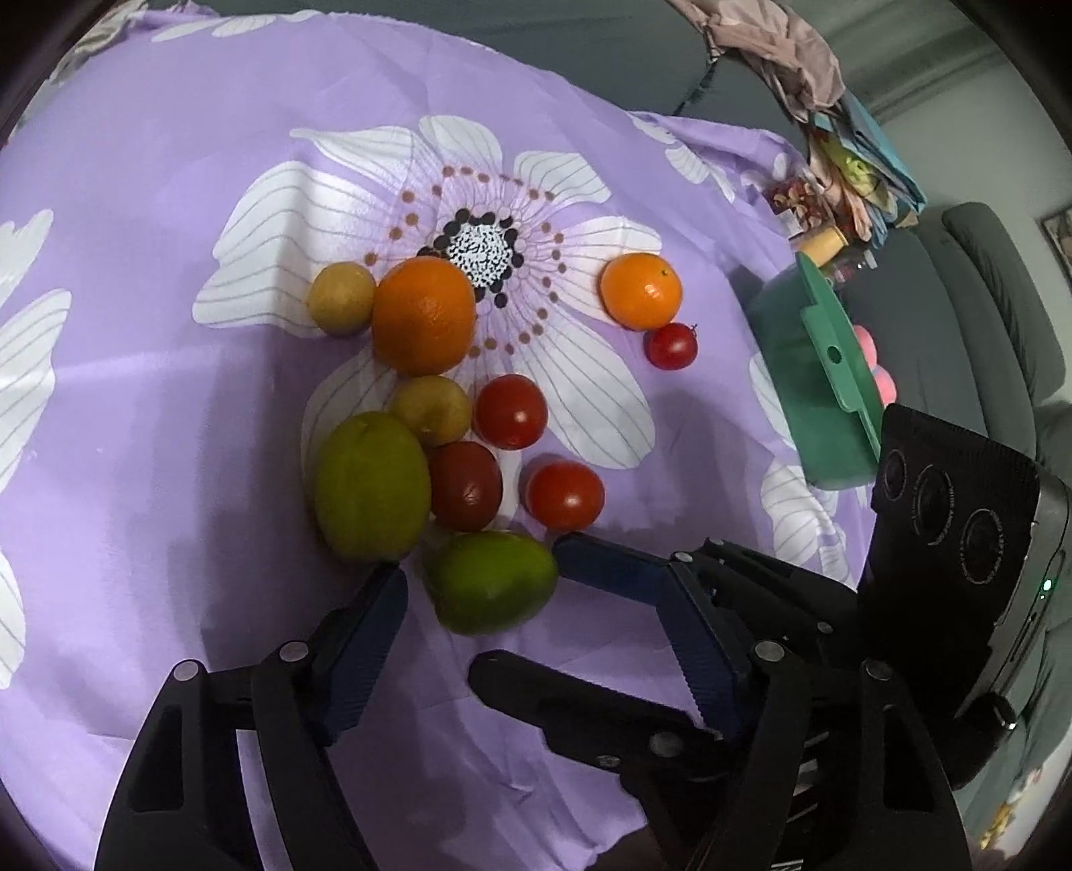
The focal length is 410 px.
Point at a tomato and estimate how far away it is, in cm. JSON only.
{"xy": [511, 407], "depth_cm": 14.7}
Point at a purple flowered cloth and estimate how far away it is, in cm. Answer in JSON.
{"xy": [415, 131], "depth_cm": 15.2}
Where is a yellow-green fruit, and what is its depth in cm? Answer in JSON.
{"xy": [374, 485], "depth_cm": 10.2}
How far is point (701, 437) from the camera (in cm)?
22.2
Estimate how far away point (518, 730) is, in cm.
11.9
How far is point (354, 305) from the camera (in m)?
0.122
